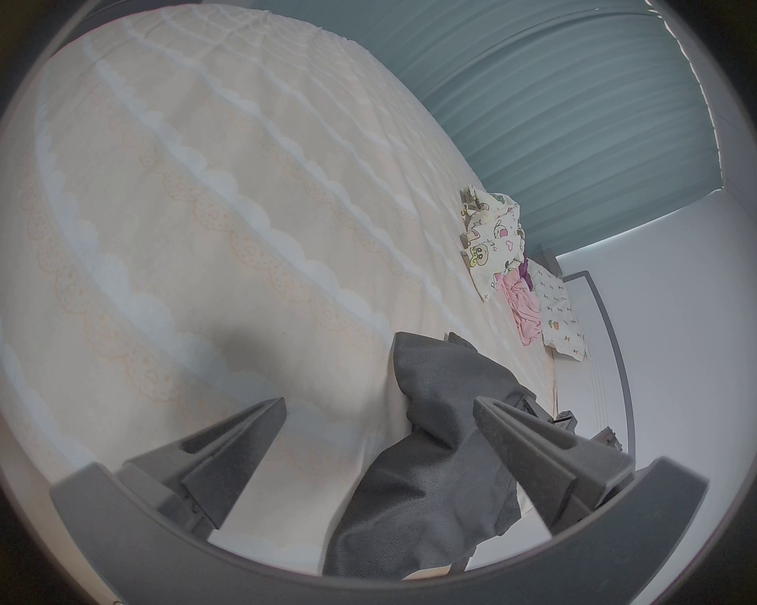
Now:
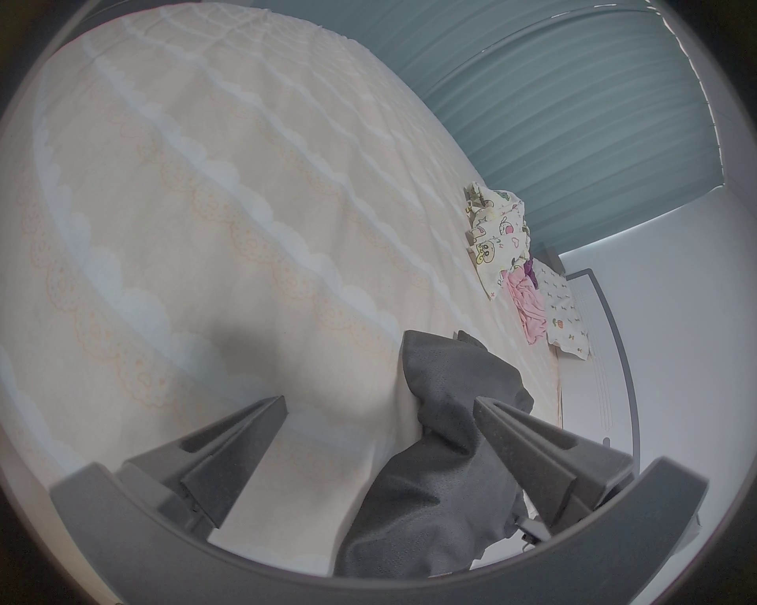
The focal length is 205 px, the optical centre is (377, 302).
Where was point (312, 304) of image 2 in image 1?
[307, 307]
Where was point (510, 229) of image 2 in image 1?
[504, 232]
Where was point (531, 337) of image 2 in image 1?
[525, 339]
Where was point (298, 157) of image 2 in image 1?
[295, 165]
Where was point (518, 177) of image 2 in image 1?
[517, 179]
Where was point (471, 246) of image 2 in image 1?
[465, 249]
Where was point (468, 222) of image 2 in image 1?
[463, 225]
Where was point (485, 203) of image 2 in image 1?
[480, 206]
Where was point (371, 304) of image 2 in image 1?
[363, 307]
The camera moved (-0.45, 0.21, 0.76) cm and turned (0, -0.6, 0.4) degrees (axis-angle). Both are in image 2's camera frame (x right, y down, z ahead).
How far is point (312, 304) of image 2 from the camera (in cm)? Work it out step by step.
Same point in image 1: (307, 307)
Lens distortion: small
Without the rotation = (307, 307) rotated by (0, 0.6, -0.4) degrees = (309, 307)
Parallax in x = 309 - 312 = -3 px, too small to triangulate
Depth by eye ≈ 10.8 cm
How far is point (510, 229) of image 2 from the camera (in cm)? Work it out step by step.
Same point in image 1: (504, 232)
Lens distortion: too large to triangulate
Depth by eye ≈ 32.8 cm
